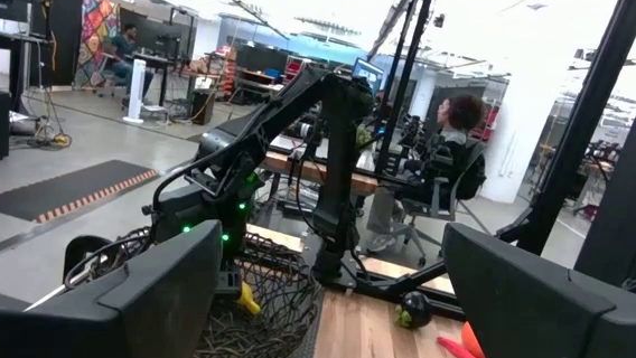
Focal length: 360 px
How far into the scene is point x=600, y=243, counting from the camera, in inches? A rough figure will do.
I'd estimate 113 inches.

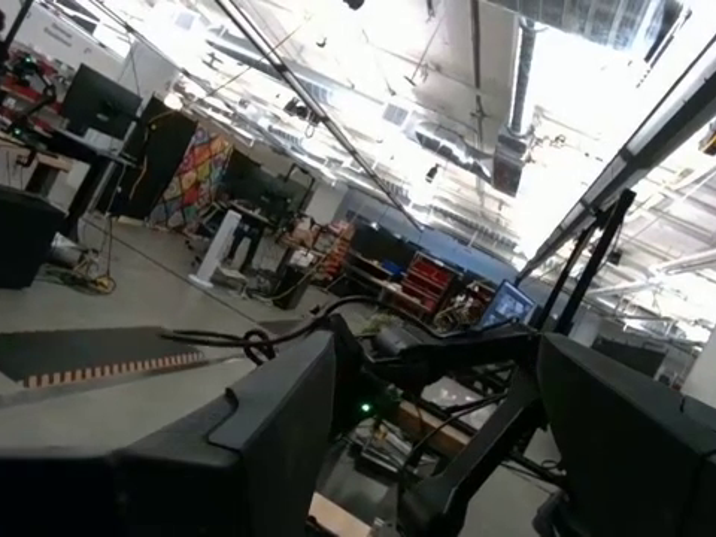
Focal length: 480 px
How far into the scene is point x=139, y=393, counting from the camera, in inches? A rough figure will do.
I'd estimate 106 inches.

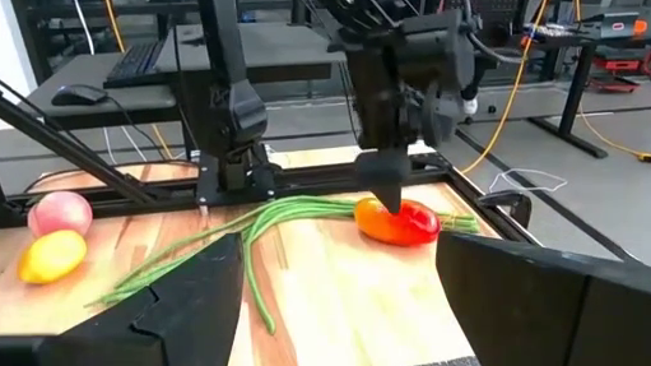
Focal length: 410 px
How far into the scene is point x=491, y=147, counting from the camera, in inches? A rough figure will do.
I'd estimate 118 inches.

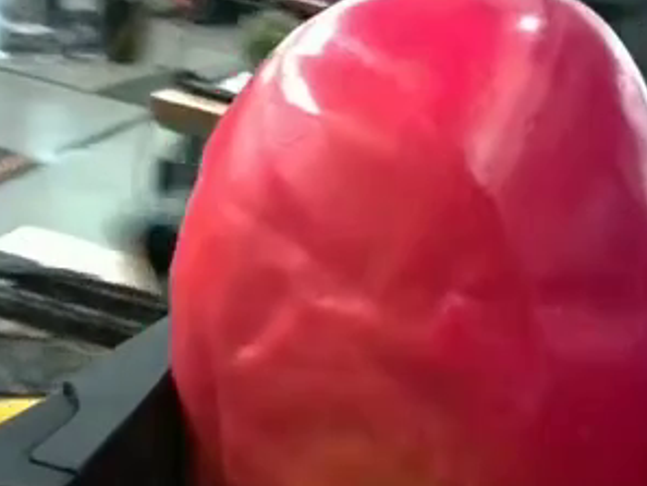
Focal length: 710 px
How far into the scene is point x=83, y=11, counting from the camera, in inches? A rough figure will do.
I'd estimate 212 inches.

